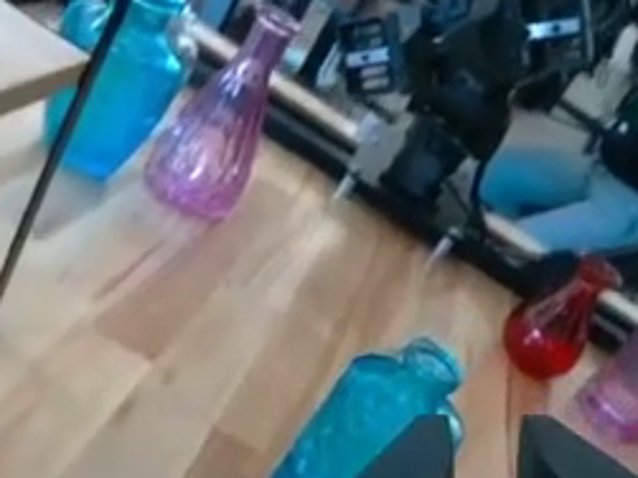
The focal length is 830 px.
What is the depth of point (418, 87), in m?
0.59
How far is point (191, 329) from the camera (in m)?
0.48
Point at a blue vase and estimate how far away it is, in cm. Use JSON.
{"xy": [395, 387], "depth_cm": 37.2}
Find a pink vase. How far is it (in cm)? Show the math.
Position in the image: (202, 153)
Endpoints: (178, 206), (277, 8)
Size in pixels = √((277 − 178)² + (206 − 8)²) = 221 px
Actual size ≈ 14.9 cm
Depth = focal length × actual size / size in pixels = 830 × 14.9 / 221 = 56.0 cm
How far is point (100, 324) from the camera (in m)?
0.44
